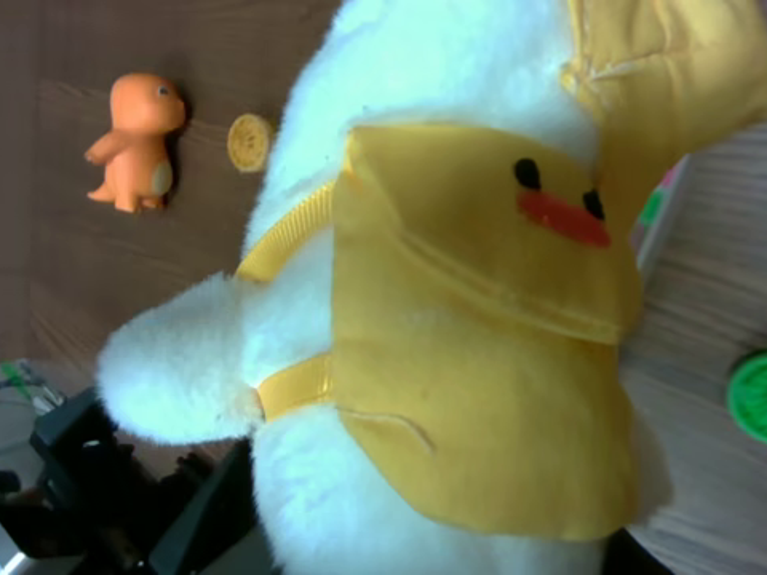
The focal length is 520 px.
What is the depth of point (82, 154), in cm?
66.9
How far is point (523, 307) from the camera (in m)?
0.07
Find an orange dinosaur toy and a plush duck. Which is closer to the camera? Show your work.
Orange dinosaur toy: pixel (146, 104), depth ≈ 50.8 cm
Plush duck: pixel (398, 345), depth ≈ 6.7 cm
Depths: 6.7 < 50.8
Closer to the camera: plush duck
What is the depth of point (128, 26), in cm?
59.3
